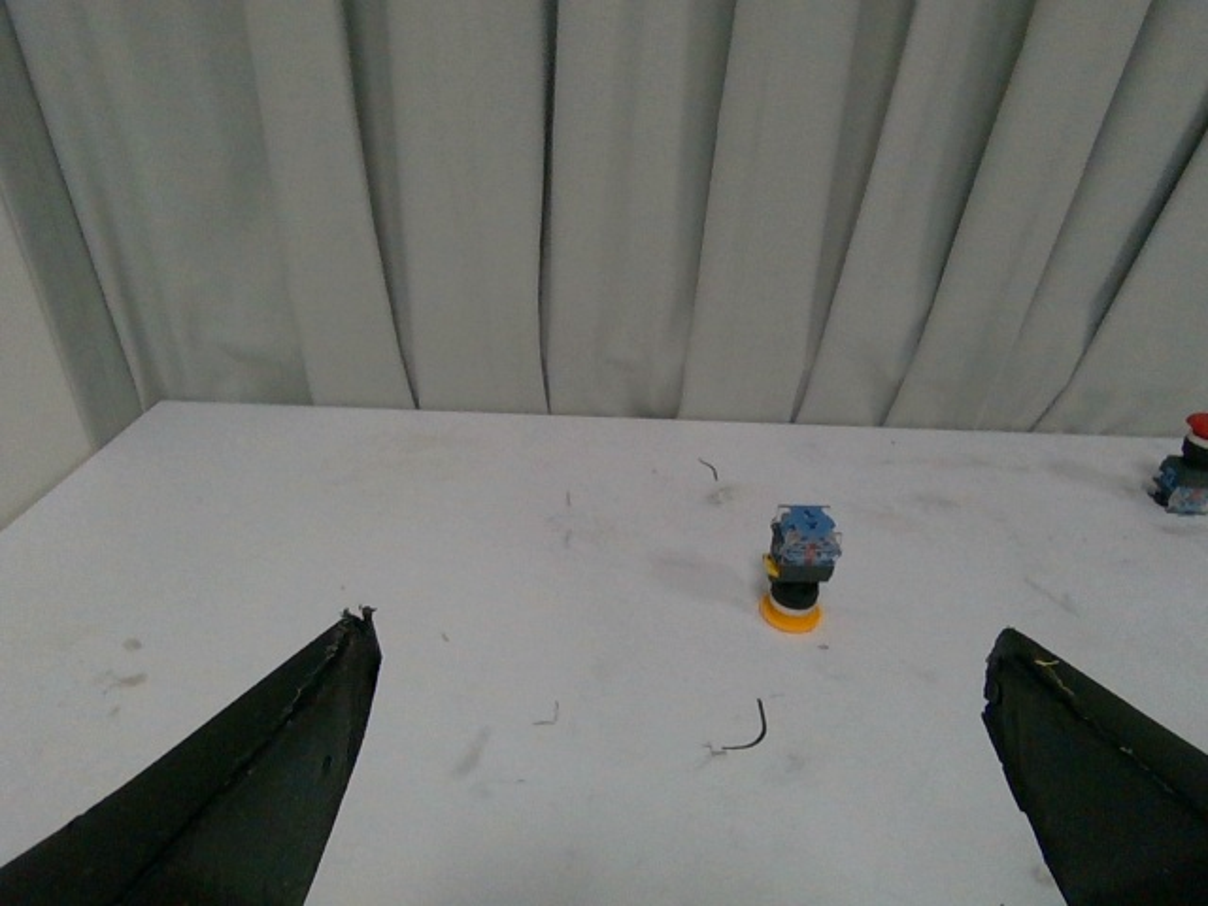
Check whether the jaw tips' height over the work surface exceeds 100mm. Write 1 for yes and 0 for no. 1
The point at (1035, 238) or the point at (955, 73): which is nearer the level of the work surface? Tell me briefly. It's the point at (1035, 238).
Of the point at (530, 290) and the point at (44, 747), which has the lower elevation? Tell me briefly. The point at (44, 747) is lower.
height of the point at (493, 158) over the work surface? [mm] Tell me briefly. It's 233mm up.
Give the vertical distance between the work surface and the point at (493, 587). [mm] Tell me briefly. It's 0mm up.
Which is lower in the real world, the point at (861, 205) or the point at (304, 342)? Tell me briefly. It's the point at (304, 342).
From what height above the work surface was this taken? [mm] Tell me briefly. It's 328mm up.
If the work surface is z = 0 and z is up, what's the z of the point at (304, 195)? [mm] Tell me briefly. Its height is 202mm.
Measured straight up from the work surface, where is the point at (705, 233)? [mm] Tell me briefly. Its height is 185mm.
